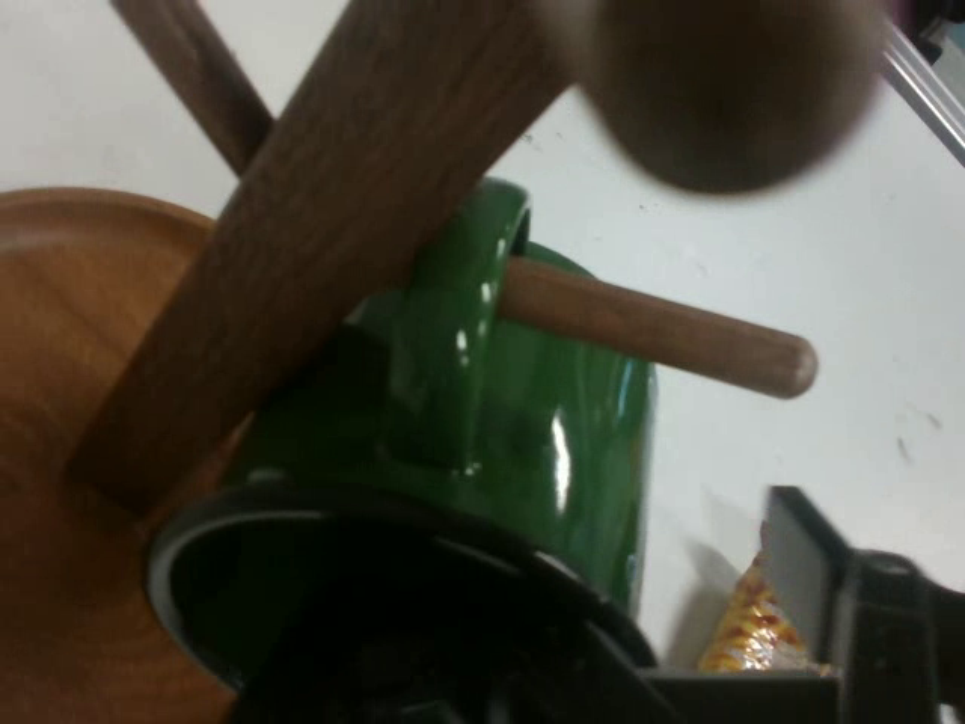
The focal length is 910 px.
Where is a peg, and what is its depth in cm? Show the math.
Location: (665, 338)
Endpoints: (506, 287), (816, 375)
Size in pixels = sqrt((816 - 506)^2 + (375 - 287)^2) = 322 px
True size ≈ 4.5 cm
Depth = focal length * true size / size in pixels = 910 * 4.5 / 322 = 12.7 cm
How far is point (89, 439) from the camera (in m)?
0.20
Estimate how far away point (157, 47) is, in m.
0.12
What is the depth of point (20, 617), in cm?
20.7
